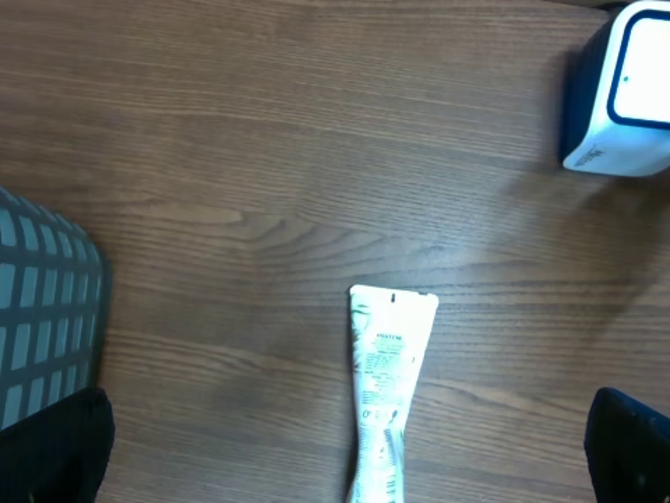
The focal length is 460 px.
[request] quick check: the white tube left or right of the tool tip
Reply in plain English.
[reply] Right, no doubt.
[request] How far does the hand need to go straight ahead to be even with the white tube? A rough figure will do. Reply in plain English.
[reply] Roughly 26 cm ahead of the tips.
